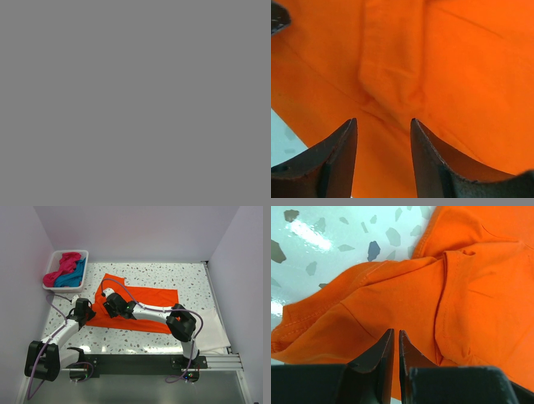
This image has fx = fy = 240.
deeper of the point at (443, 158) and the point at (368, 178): the point at (368, 178)
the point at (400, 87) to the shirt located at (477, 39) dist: 8.1 cm
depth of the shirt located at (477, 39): 21.6 cm
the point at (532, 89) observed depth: 21.9 cm
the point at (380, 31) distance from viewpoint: 20.3 cm
